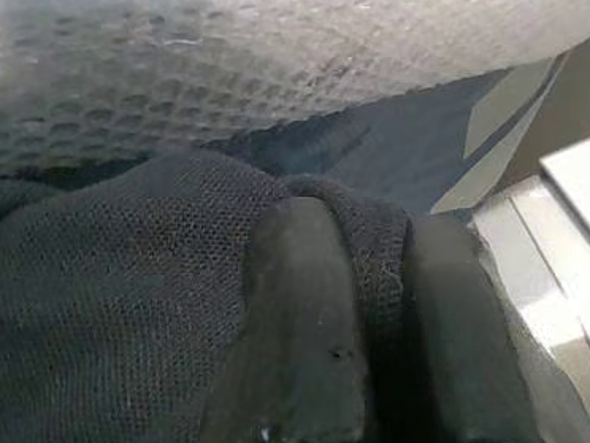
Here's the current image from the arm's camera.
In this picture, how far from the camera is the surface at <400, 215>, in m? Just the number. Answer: 0.089
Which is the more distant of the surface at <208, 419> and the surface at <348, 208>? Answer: surface at <348, 208>
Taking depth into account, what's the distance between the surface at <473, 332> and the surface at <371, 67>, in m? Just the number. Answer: 0.180
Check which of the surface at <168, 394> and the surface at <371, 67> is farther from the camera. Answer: surface at <371, 67>
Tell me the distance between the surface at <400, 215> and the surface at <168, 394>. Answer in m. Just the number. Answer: 0.042
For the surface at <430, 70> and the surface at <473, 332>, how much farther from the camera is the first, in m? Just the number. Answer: 0.213
